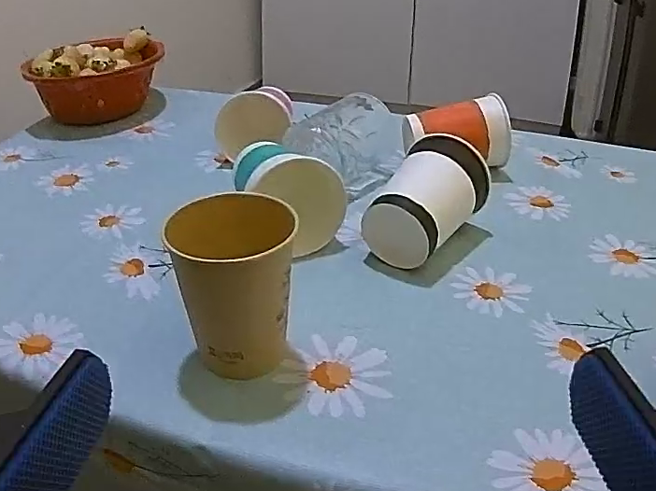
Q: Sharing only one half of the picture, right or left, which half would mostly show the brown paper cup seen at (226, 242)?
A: Left.
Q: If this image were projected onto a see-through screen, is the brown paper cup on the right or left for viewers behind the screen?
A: Right.
